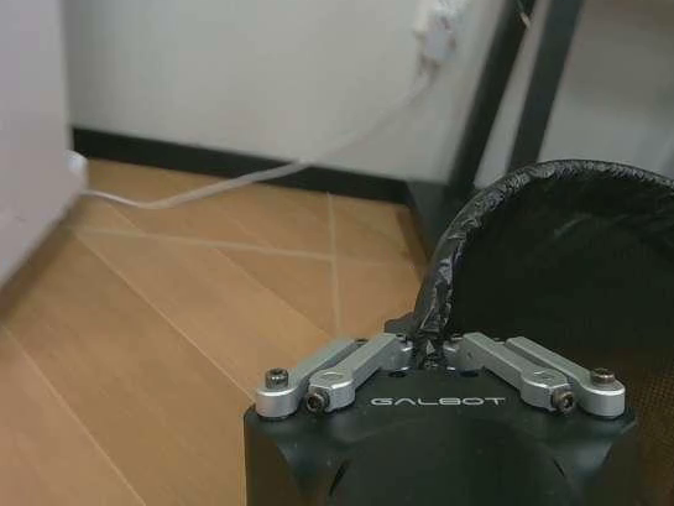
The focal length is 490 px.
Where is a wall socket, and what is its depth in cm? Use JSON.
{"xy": [440, 1], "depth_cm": 86.4}
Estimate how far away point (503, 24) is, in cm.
78.0
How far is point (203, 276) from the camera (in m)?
0.706
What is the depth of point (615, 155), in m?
1.073
